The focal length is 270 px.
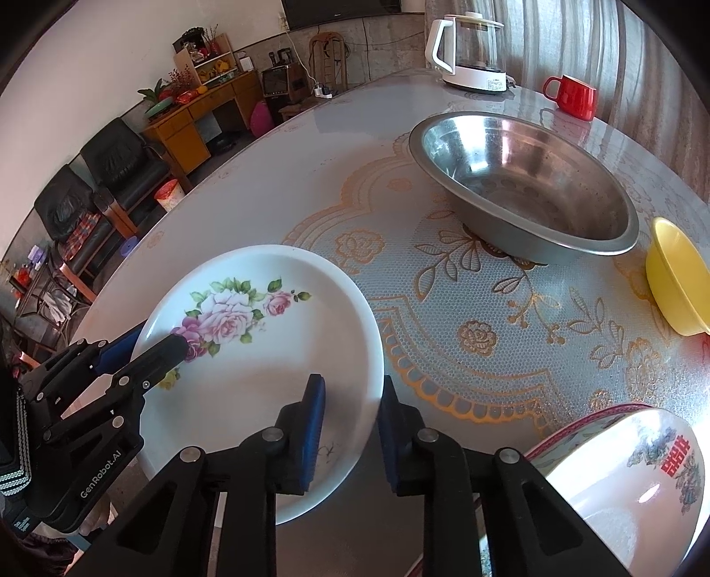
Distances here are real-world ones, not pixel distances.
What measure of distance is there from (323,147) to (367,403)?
0.279 m

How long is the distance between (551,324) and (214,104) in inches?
111.29

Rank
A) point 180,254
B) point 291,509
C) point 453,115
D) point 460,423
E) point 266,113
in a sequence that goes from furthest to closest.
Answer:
point 266,113 → point 180,254 → point 453,115 → point 460,423 → point 291,509

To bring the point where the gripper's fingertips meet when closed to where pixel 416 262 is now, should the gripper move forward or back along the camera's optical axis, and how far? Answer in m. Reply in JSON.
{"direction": "forward", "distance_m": 0.036}

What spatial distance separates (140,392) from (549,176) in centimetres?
32.1

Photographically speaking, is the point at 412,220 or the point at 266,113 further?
the point at 266,113

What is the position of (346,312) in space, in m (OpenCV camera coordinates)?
(-0.001, 0.001, 0.132)

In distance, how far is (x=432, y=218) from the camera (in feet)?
0.599

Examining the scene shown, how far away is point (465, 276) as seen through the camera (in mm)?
154

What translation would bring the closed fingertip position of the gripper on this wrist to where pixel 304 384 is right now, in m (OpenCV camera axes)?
(-0.024, 0.001, 0.005)

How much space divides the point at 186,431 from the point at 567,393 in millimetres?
214

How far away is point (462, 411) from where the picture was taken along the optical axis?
0.117 metres

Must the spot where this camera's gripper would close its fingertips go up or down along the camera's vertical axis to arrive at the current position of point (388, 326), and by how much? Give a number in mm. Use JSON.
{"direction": "up", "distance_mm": 28}

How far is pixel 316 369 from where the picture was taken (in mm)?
136

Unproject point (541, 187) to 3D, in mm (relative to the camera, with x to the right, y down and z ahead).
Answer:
(164, -105, 172)

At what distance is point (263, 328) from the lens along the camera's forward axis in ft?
0.502

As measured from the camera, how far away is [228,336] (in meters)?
0.154

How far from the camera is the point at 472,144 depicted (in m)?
0.174

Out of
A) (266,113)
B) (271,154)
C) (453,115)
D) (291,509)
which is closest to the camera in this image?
(291,509)

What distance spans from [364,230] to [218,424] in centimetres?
15.6

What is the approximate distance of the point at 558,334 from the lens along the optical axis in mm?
124

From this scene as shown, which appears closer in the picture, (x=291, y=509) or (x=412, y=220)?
(x=291, y=509)

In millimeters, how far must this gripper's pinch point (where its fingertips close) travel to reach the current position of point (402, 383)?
25

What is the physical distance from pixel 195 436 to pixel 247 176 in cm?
26.3

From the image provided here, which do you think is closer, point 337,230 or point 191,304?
point 191,304

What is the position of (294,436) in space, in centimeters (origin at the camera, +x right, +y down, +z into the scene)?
(-1.7, 3.9, 7.7)

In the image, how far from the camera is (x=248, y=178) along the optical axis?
26.0 cm
